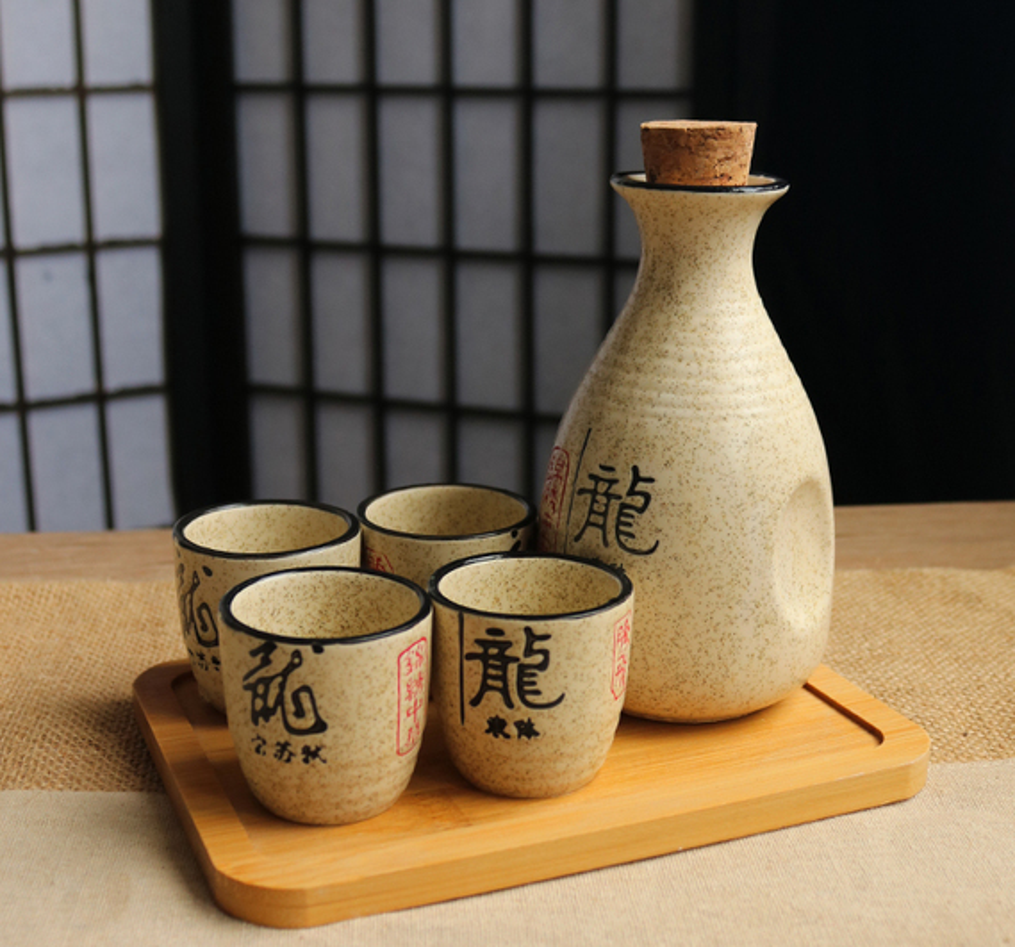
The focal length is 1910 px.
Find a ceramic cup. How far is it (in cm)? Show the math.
Pixel: (327, 689)
Edge pixels: (325, 569), (329, 824)
Span in pixels = √((329 − 325)² + (824 − 569)²) = 255 px
Physical span ≈ 6.2 cm
Distance = focal length × physical span ÷ span in pixels = 1910 × 6.2 ÷ 255 = 46.4 cm
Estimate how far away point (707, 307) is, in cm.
50.2
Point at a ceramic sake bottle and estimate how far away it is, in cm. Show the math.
Pixel: (700, 466)
Edge pixels: (689, 123), (721, 717)
Span in pixels = √((721 − 689)² + (717 − 123)²) = 595 px
Physical span ≈ 15.6 cm
Distance = focal length × physical span ÷ span in pixels = 1910 × 15.6 ÷ 595 = 50.1 cm
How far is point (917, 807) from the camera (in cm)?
50.4
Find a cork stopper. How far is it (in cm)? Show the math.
Pixel: (698, 152)
Edge pixels: (643, 152), (751, 150)
Span in pixels = √((751 − 643)² + (152 − 150)²) = 108 px
Physical span ≈ 2.8 cm
Distance = focal length × physical span ÷ span in pixels = 1910 × 2.8 ÷ 108 = 49.5 cm
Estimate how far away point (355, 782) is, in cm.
46.4
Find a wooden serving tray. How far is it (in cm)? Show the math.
Pixel: (514, 833)
Edge pixels: (188, 833), (926, 764)
Span in pixels = √((926 − 188)² + (833 − 764)²) = 741 px
Physical span ≈ 18.7 cm
Distance = focal length × physical span ÷ span in pixels = 1910 × 18.7 ÷ 741 = 48.2 cm
